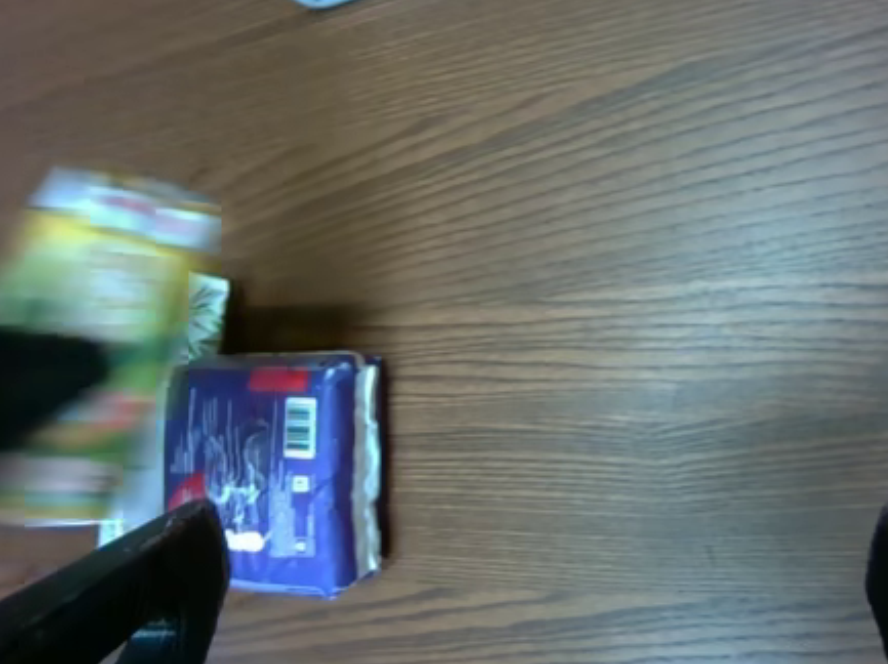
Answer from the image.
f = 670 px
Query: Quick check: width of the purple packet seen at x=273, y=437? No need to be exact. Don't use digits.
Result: Five inches.
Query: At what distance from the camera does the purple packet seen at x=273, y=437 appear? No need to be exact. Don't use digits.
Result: Fifteen inches.
